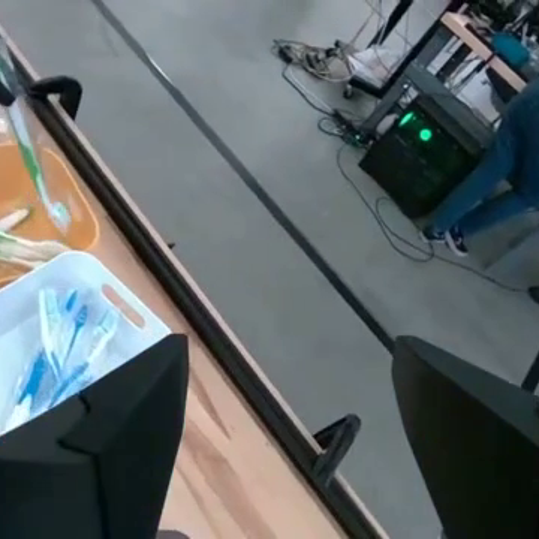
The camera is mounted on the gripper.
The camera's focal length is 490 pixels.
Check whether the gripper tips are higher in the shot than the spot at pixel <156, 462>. yes
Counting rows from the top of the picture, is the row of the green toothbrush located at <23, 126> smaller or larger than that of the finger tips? smaller
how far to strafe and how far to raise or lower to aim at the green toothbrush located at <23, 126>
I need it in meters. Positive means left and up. +0.183, +0.029
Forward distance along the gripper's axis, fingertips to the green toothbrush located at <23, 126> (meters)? 0.291
